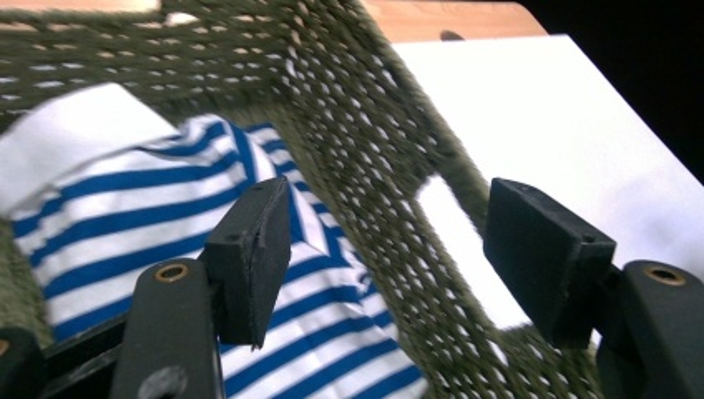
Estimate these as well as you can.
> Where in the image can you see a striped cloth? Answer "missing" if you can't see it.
[125, 216]
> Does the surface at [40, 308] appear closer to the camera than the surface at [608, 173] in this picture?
yes
